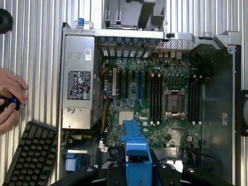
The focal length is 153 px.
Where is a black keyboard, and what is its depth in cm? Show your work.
Pixel: (31, 155)
Edges: (15, 151), (52, 165)
Span in the image = √((52 - 15)² + (165 - 151)²) = 40 px
Real span ≈ 12.1 cm
Distance = focal length · real span / span in the image = 153 · 12.1 / 40 = 46.3 cm
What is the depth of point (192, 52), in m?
0.465
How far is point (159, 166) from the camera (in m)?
0.099
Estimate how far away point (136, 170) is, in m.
0.100
